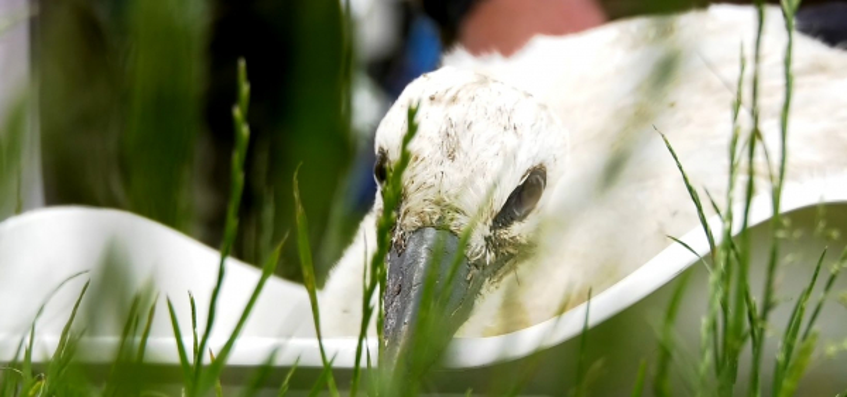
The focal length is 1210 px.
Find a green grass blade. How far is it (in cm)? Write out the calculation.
Position in the image: (232, 204)
Opposite edges: (198, 382), (243, 60)
Apparent size = √((243 − 198)² + (382 − 60)²) = 325 px
Real size ≈ 10.5 cm
Distance from the camera = focal length × real size / apparent size = 1210 × 10.5 / 325 = 39.1 cm
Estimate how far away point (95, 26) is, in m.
0.350
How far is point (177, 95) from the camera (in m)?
0.333
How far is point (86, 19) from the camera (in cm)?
35.1
